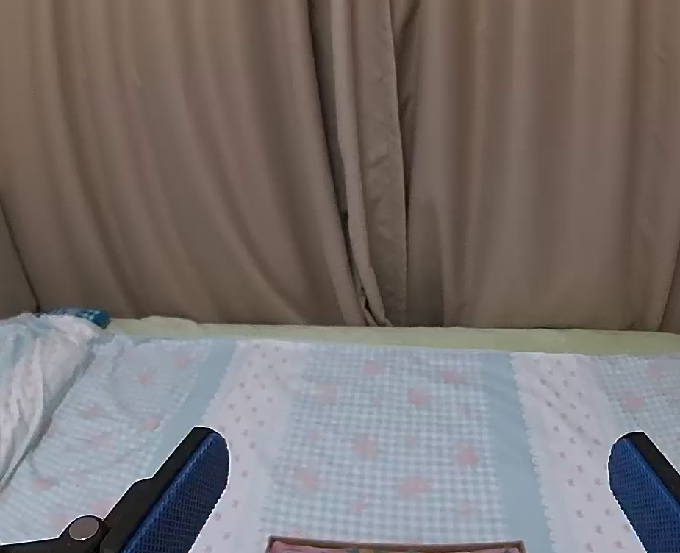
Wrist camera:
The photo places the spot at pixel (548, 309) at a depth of 93.7 cm.
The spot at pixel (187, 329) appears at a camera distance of 114.3 cm.
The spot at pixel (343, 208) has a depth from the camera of 96.6 cm.
